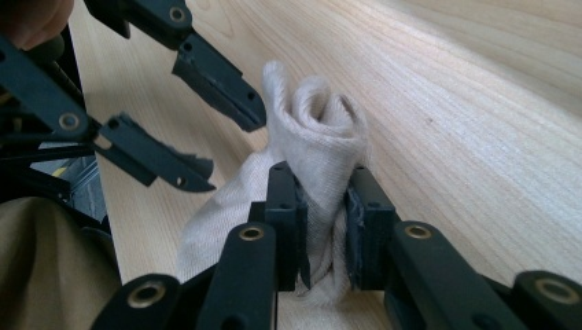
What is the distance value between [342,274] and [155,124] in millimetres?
156

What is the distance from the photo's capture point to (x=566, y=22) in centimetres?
11.2

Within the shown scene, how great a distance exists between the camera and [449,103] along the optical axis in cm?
11.8

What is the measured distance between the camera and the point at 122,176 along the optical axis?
184mm

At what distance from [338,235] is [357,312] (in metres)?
0.03

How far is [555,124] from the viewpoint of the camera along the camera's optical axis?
0.10m

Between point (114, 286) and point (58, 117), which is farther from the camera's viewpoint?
point (114, 286)

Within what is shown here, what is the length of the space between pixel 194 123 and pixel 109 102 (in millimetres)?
99

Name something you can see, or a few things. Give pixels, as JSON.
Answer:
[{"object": "white sock", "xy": [312, 147]}]

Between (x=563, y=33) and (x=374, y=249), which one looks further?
(x=563, y=33)

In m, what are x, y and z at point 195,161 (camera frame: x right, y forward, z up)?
(-0.033, 0.104, 0.001)

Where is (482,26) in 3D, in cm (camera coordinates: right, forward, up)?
(8.2, 12.6, 5.9)

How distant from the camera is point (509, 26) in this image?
121 mm

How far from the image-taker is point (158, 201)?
162mm

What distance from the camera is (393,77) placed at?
0.13 m

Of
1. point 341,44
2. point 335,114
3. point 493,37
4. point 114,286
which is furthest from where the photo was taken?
point 114,286

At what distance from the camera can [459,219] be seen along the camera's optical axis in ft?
0.33

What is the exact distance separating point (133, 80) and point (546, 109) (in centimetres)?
24.6
